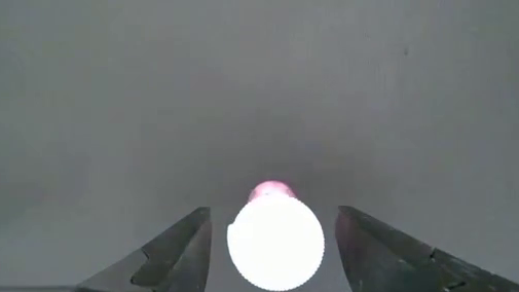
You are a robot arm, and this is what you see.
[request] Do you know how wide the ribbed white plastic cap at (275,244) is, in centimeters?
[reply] 2.7 cm
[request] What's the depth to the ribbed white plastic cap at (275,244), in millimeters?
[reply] 94 mm
